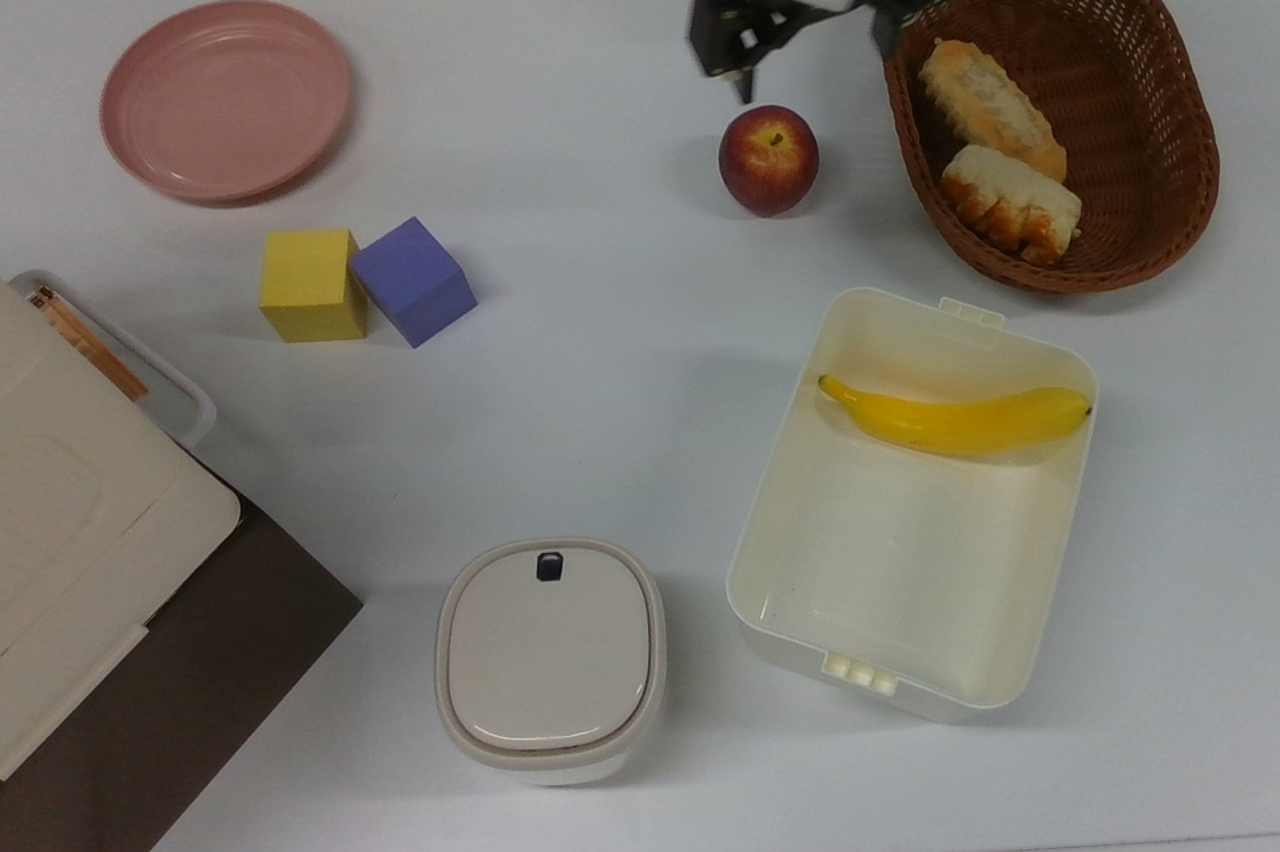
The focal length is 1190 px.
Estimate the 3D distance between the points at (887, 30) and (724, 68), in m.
0.099
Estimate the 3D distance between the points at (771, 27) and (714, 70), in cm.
3.9
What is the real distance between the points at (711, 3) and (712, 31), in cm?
1.7
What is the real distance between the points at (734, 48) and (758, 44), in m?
0.015
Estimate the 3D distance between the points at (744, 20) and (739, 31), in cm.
0.8
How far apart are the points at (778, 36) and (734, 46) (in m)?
0.030
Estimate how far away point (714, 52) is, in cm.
64.3
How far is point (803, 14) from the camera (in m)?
0.627
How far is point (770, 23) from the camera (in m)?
0.653
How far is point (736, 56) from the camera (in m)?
0.659
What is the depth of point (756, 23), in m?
0.649
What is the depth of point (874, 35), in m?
0.723
